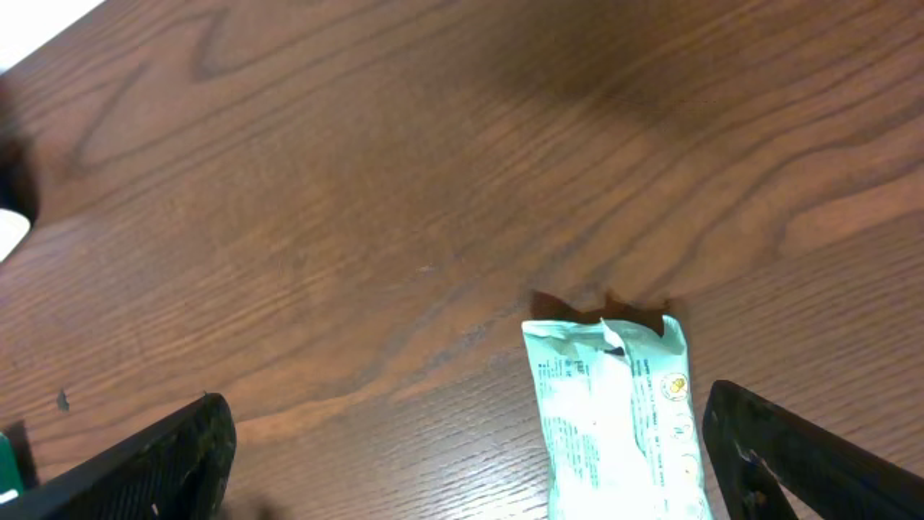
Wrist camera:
Estimate the distance between the fingertips and the green packet near x=611, y=369. Roughly is fine. Answer: Approximately 144 mm.
